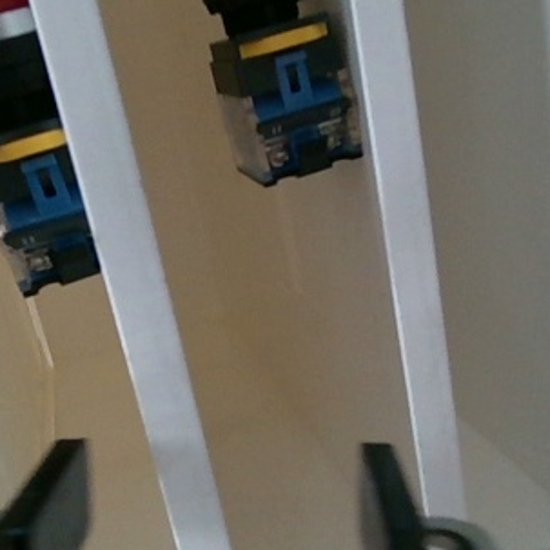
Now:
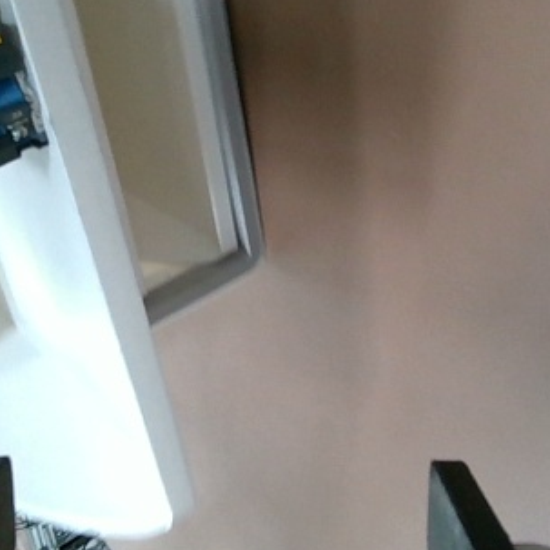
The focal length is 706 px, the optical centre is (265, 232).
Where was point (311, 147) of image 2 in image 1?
out of view
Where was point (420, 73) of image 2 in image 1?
out of view
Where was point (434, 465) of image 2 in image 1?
on the gripper
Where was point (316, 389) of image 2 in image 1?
out of view
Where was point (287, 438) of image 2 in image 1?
out of view
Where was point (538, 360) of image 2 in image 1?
out of view
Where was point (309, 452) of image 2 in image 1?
out of view
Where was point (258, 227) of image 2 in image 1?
out of view
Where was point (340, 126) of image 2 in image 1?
out of view
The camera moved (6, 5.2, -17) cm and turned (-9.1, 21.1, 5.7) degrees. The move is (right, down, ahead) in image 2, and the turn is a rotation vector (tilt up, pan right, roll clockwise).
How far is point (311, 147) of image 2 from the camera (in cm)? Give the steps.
Same point in image 1: out of view, so can't triangulate
Estimated depth ≈ 36.7 cm
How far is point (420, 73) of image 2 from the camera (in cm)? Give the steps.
Same point in image 1: out of view, so can't triangulate
Estimated depth ≈ 28.9 cm
